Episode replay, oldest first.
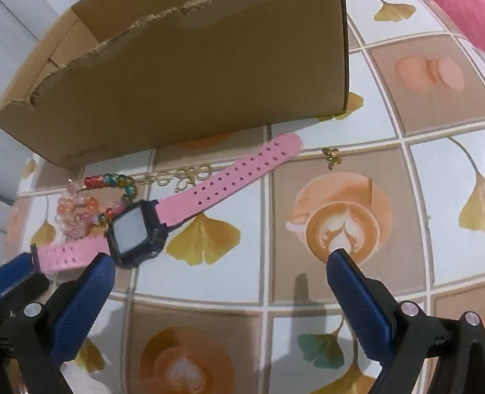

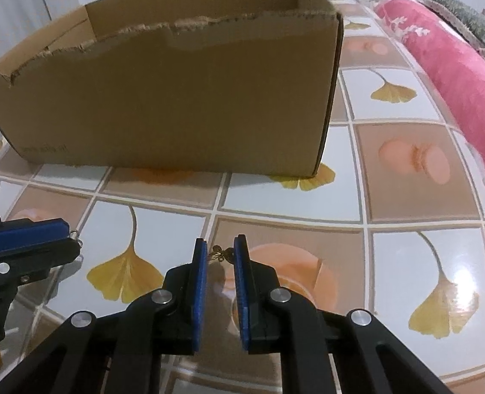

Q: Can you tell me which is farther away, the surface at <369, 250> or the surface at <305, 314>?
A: the surface at <369, 250>
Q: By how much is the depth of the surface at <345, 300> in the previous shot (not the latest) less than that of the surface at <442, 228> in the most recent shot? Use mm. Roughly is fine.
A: 46 mm
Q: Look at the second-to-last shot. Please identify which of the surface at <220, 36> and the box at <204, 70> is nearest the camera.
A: the surface at <220, 36>
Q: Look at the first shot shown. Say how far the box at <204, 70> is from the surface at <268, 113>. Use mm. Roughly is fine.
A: 60 mm
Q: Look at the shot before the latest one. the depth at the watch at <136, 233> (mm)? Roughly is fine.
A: 161 mm
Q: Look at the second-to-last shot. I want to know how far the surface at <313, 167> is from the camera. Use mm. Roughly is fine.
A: 171 mm
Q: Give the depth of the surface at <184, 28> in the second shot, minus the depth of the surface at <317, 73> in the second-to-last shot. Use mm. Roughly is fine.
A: -47 mm
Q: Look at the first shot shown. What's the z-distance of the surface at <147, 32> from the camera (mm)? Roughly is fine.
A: 114 mm
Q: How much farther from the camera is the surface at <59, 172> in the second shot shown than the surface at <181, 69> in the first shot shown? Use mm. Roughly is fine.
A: 60 mm
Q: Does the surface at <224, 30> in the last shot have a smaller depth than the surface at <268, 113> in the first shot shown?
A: yep
